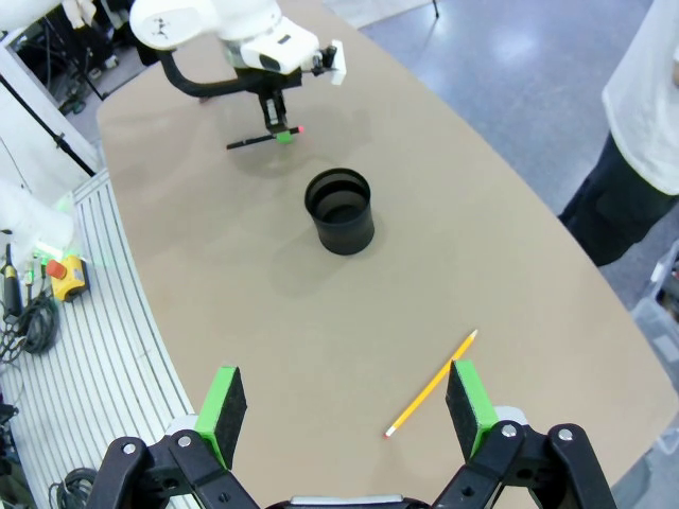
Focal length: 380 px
1. In this image, which is closer: pixel (75, 77) or the yellow pencil seen at (432, 385)?
The yellow pencil seen at (432, 385).
2. What's the camera depth reading for pixel (297, 126)? (in metres) Round it.
0.6 m.
3. Is pixel (446, 62) or is pixel (547, 203) the farther one from the camera?
Pixel (446, 62).
4. How far is pixel (88, 104) from me, looking through this camera? (in metres) Round it.
2.3 m.
5. how far away is the yellow pencil seen at (432, 385) from pixel (446, 62)
(in metres) Round it.
2.1 m.
6. Pixel (523, 62) and pixel (192, 235): which one is nearer to the camera?
Pixel (192, 235).
7. Distance from pixel (88, 104) to pixel (523, 62)? (in metres) Round it.
3.0 m.
